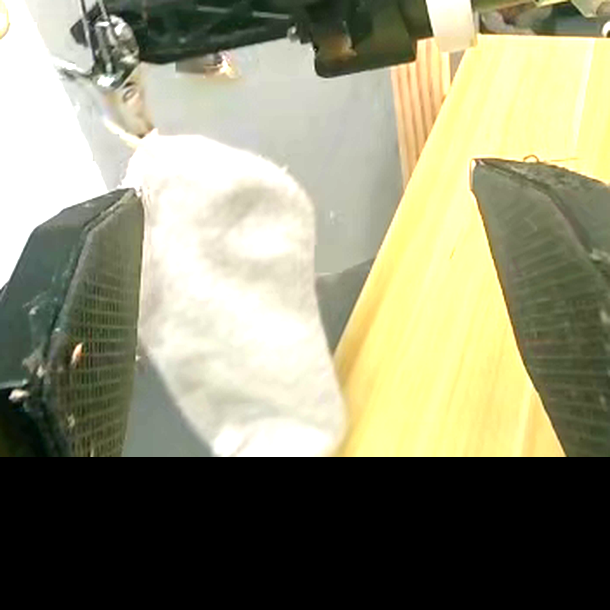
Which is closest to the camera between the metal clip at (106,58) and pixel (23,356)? pixel (23,356)
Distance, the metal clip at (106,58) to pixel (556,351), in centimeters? 14.0
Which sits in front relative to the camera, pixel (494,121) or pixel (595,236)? pixel (595,236)
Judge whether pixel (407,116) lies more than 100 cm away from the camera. no
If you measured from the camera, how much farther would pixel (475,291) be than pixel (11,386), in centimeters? 32.6
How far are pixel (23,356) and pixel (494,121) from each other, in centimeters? 48.5
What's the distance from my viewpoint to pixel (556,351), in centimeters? 8.2
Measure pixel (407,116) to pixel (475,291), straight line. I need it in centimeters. 21.2
